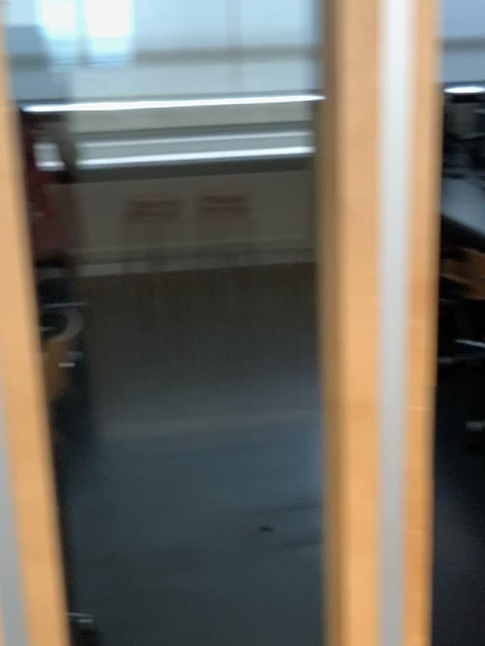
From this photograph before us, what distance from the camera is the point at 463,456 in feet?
13.8

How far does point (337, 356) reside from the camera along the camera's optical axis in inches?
62.4

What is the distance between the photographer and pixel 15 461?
153 cm

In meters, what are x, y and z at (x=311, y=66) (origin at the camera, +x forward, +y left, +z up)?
(1.49, -0.09, 0.33)

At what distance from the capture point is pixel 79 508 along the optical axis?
3.89 m

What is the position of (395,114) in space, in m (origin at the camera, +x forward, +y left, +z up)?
(1.53, -0.20, 0.28)

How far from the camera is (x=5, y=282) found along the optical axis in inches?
58.1

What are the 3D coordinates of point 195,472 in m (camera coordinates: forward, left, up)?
(4.13, 0.17, -0.55)

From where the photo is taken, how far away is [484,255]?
427 cm

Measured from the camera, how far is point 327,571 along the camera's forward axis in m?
1.67

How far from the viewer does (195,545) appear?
141 inches

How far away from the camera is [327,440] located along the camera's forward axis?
164cm
